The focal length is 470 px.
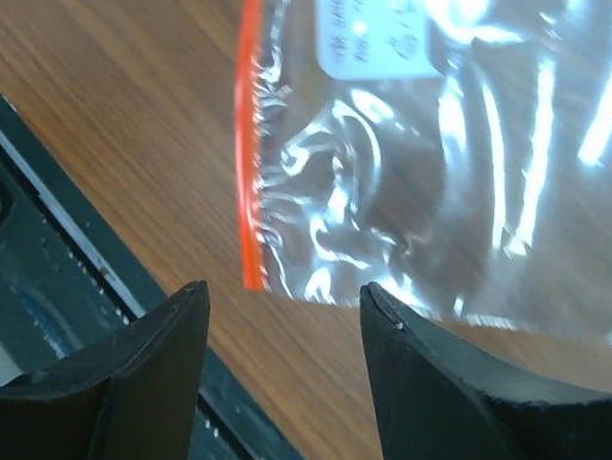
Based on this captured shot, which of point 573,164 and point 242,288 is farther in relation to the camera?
point 242,288

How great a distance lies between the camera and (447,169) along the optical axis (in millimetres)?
223

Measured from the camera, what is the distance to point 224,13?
24.6 centimetres

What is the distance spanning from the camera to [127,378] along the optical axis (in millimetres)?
74

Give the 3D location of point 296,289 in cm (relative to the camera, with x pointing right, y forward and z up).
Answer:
(-0.5, 26.0, -3.3)

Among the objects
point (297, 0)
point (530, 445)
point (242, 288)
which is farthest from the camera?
point (242, 288)

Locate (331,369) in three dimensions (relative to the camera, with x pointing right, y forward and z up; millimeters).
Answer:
(14, 261, -78)

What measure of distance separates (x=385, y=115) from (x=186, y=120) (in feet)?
0.371

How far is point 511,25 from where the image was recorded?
0.204m

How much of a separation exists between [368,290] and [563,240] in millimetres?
122

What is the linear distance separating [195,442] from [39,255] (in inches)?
6.61

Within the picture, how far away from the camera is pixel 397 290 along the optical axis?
24.1cm

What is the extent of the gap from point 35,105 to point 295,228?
199 mm

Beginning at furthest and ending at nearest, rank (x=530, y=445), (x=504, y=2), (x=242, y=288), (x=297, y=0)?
(x=242, y=288)
(x=297, y=0)
(x=504, y=2)
(x=530, y=445)

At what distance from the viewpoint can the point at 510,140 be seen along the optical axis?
0.212 m

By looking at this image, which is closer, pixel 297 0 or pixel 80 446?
pixel 80 446

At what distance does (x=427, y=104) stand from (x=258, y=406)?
0.644ft

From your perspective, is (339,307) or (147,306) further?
(147,306)

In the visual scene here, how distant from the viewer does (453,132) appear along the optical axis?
21.9cm

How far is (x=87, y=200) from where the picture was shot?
30.3 centimetres

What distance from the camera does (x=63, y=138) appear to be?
0.981 ft

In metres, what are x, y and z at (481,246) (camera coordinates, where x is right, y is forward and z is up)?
(0.082, 0.223, -0.008)

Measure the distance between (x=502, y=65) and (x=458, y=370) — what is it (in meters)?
0.171
